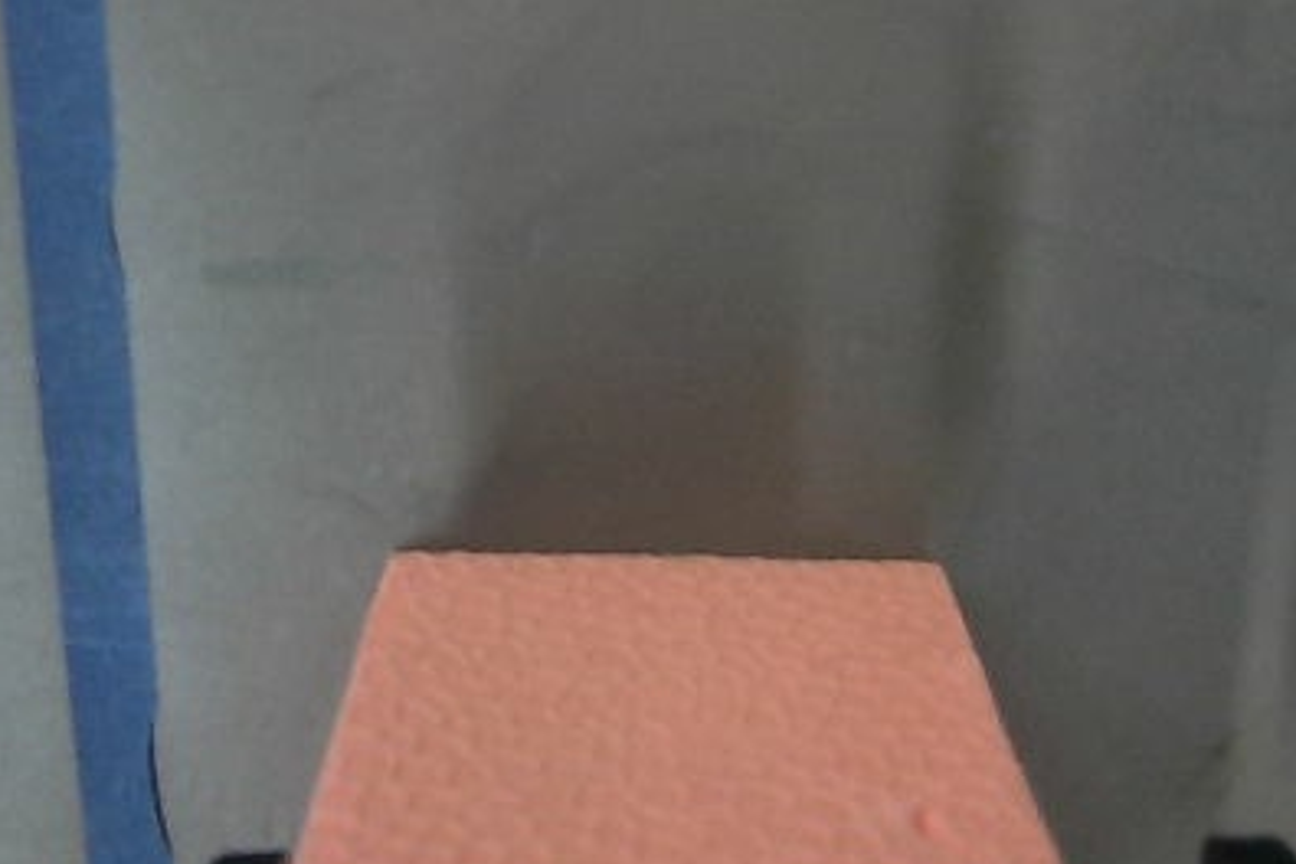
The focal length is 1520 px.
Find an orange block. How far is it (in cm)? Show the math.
Position in the image: (679, 839)
Endpoints: (306, 834), (1045, 834)
Apparent size = 1045 - 306 = 739 px
Physical size ≈ 5.7 cm
Distance = focal length · physical size / apparent size = 1520 · 5.7 / 739 = 11.7 cm
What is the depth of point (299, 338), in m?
0.16
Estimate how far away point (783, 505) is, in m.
0.16
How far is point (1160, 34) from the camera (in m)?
0.15
